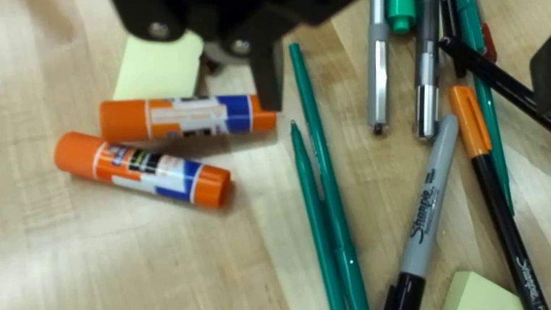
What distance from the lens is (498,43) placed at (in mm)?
234

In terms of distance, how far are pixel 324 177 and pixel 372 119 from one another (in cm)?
3.7

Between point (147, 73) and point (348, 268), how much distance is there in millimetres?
133

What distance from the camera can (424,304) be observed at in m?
0.204

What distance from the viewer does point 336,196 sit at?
20.9 cm

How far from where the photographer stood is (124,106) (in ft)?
0.692

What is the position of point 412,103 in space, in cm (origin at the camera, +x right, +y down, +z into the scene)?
(7.0, -2.6, 22.8)

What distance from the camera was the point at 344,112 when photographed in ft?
0.746

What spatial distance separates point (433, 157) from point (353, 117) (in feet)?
0.144

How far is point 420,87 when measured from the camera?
219mm

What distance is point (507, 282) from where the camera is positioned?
8.12 inches

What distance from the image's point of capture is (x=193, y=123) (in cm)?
21.1

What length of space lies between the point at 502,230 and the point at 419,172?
0.046m

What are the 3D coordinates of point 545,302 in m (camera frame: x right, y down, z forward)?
(0.116, 0.063, 0.188)
